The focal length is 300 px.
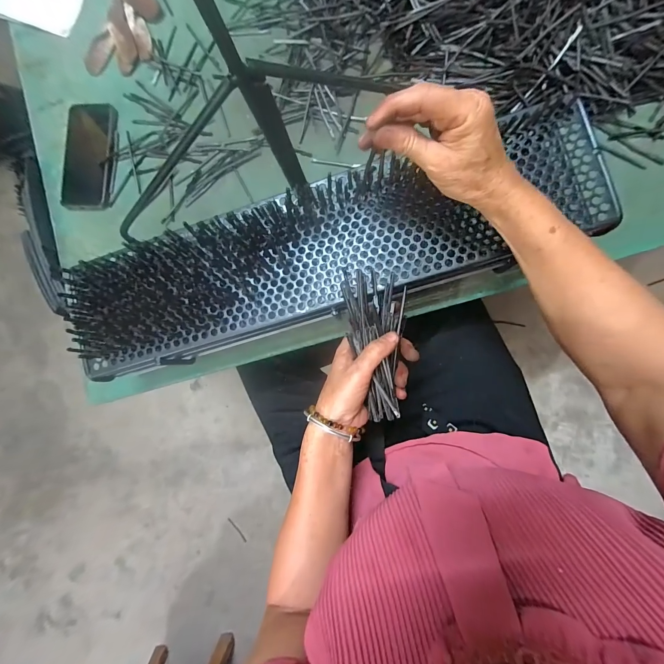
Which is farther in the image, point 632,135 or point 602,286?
point 632,135

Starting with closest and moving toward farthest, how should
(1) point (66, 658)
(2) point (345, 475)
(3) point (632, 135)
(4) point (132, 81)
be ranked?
(2) point (345, 475)
(3) point (632, 135)
(4) point (132, 81)
(1) point (66, 658)

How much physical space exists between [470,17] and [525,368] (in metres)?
0.862

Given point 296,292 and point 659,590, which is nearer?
point 659,590

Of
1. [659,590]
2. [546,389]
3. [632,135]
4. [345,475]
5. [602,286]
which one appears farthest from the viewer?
[546,389]

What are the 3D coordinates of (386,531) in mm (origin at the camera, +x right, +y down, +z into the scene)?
(49, 179, 273)

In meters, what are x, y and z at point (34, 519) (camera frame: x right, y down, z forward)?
(-1.130, 0.710, 1.156)

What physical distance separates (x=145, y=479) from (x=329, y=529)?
110.1cm

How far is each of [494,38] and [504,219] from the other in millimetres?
321

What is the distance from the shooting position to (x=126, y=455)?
3.628 ft

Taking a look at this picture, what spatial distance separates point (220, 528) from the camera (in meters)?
1.099

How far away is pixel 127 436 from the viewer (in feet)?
3.585

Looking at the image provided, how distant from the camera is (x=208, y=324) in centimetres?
35.1

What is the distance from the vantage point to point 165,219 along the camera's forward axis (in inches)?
17.96

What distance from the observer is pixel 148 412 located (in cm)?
104.9

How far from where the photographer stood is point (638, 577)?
165 millimetres

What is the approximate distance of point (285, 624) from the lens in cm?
28.6

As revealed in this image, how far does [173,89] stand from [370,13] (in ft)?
1.000

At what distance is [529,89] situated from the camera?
0.384 meters

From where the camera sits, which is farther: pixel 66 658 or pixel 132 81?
pixel 66 658

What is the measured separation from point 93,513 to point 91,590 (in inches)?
13.29

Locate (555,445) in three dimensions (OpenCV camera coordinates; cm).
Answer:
(70.6, 35.7, 96.0)

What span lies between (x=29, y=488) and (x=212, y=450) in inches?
27.92
